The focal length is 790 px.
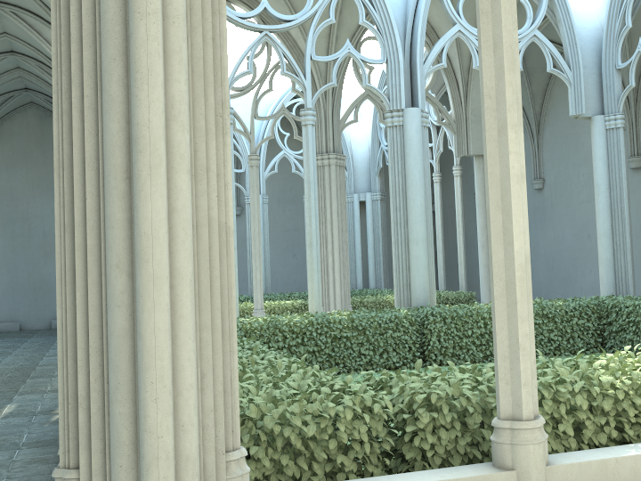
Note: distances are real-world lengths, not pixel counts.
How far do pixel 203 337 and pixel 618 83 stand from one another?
12.2 metres

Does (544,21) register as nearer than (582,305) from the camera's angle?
No

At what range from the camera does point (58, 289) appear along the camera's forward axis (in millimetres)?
3155

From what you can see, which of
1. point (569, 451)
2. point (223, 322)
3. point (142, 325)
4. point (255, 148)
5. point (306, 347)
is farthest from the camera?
point (255, 148)

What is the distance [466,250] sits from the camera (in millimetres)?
28734

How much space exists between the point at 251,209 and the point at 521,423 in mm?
13381

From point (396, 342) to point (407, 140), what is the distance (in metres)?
3.25

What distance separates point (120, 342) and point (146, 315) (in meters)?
0.16

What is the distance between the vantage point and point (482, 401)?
405 centimetres

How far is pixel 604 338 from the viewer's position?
1248 centimetres

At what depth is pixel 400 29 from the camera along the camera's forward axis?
1291 centimetres

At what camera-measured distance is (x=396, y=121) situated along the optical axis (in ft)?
41.2

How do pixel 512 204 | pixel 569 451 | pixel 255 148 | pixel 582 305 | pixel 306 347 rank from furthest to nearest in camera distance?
pixel 255 148 → pixel 582 305 → pixel 306 347 → pixel 569 451 → pixel 512 204

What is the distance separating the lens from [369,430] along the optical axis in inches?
158

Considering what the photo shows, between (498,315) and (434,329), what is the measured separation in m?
7.96

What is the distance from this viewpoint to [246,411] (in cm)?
374

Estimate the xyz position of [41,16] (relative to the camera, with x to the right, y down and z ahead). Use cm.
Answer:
(-589, -473, 1689)

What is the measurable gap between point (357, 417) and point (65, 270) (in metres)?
1.60

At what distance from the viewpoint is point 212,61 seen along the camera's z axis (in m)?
3.29

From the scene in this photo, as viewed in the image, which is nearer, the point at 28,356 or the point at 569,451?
the point at 569,451

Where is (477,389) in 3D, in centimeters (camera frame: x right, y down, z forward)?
(85, 81, 426)

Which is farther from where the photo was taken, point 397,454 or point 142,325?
point 397,454

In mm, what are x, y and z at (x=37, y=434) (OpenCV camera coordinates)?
(-2870, 1968, 8215)
